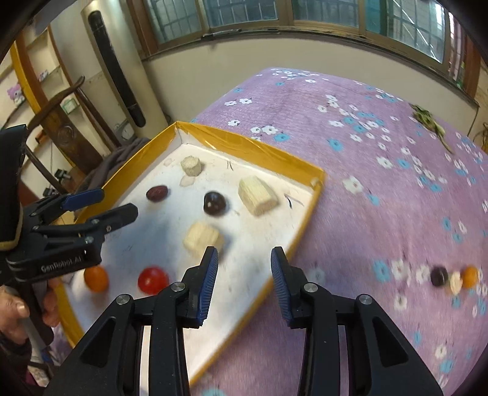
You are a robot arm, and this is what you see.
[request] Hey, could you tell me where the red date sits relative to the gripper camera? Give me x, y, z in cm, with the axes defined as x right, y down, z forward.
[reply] (-10.6, -1.3, 21.7)
